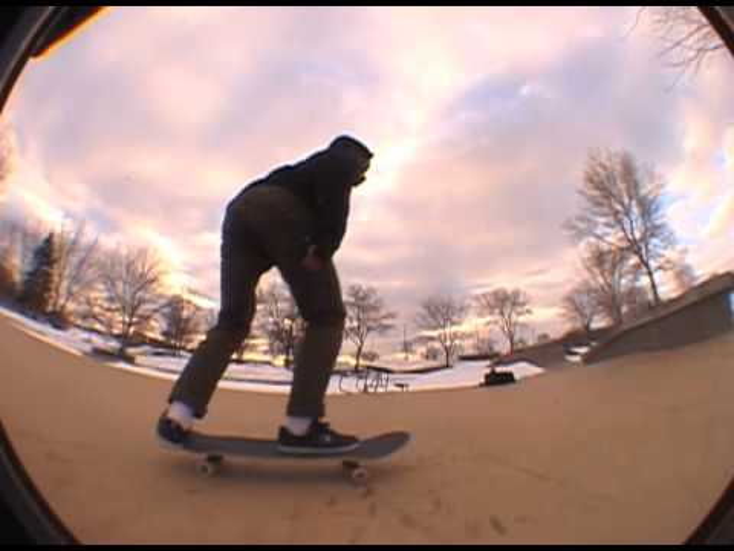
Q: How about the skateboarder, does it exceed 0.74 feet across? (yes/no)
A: Yes.
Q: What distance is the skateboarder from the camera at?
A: 5.4 feet.
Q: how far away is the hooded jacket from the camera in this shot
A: 5.4 feet.
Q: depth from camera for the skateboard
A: 5.3 feet.
